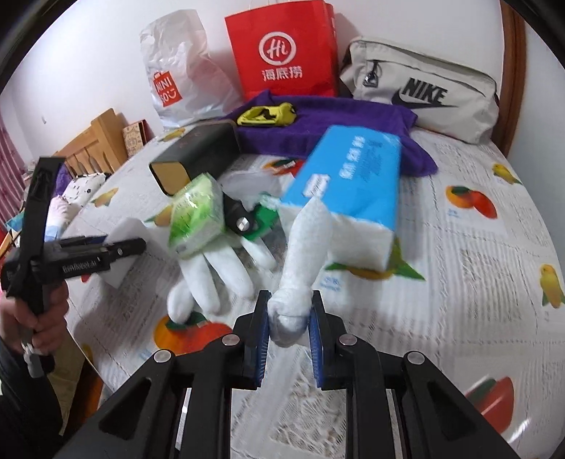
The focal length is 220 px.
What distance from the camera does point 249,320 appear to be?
0.089m

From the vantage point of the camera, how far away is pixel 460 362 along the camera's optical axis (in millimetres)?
103

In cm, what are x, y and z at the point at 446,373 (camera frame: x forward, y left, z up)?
(10.2, -11.7, -10.2)

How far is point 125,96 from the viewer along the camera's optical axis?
666mm

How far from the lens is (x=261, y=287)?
0.593ft

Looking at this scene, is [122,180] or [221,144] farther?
[122,180]

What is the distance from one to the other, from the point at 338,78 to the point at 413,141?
0.304 meters

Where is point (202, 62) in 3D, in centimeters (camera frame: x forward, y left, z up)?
(40.1, 19.3, 40.2)

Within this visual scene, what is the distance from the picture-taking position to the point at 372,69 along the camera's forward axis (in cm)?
34.1

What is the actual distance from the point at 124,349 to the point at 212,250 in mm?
137

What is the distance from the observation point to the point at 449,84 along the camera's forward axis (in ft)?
0.895

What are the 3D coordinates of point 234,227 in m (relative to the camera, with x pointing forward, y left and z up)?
(0.193, 0.042, 0.002)

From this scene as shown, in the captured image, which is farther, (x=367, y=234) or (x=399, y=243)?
(x=399, y=243)

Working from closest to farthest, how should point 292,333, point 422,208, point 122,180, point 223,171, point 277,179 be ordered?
point 292,333 → point 422,208 → point 277,179 → point 223,171 → point 122,180

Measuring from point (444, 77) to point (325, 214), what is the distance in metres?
0.441

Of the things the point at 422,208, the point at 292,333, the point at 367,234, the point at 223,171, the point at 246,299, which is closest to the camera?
the point at 292,333

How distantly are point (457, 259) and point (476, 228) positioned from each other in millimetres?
64

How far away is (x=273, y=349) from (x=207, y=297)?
0.066m

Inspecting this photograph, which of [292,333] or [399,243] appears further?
[399,243]

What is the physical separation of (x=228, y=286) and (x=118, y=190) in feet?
1.228

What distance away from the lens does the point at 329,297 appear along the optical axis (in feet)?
0.542

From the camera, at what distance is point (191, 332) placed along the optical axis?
0.160 m

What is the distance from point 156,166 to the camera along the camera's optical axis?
0.262 m
